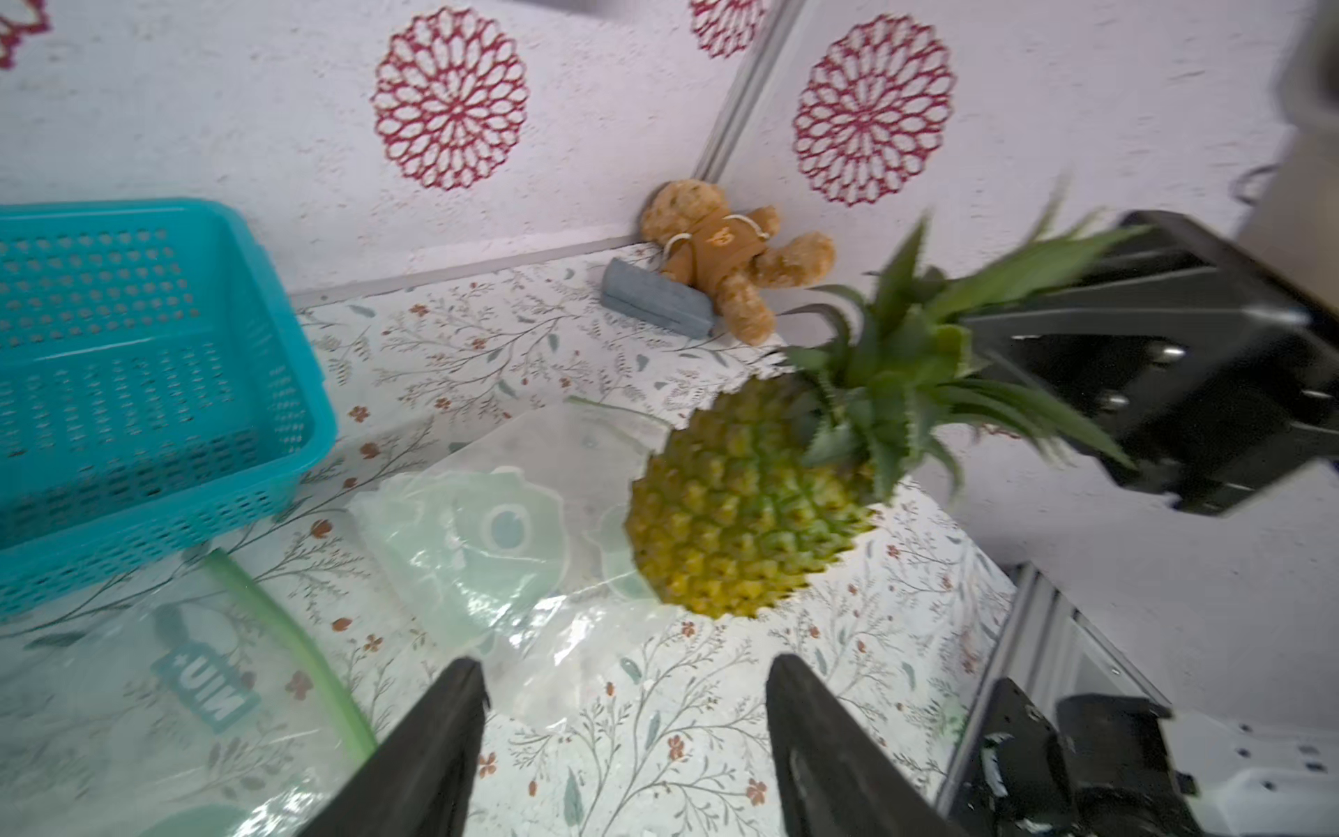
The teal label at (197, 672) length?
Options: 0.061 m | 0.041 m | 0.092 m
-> 0.061 m
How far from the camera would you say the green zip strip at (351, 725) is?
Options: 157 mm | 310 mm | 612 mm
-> 310 mm
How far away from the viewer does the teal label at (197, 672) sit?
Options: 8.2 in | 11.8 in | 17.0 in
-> 11.8 in
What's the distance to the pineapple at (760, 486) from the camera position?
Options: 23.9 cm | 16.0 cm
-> 23.9 cm
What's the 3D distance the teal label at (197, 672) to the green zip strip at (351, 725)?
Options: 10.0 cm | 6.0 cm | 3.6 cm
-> 10.0 cm
